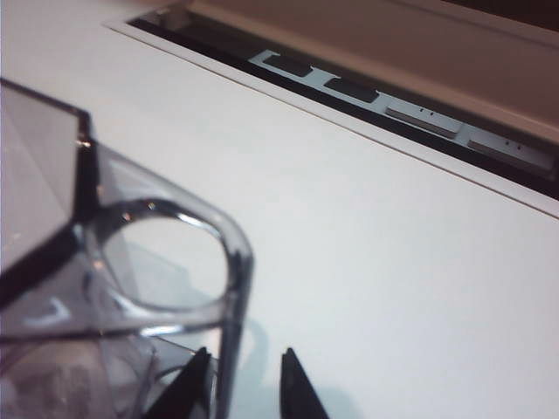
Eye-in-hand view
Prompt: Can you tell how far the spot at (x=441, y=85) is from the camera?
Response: 0.310 meters

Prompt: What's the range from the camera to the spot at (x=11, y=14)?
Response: 0.363 meters

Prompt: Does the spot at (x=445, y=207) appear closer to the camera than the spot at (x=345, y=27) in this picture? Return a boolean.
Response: true

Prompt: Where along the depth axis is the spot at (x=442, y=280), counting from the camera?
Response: 0.183 meters

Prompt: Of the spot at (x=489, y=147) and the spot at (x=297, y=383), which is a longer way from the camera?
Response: the spot at (x=489, y=147)

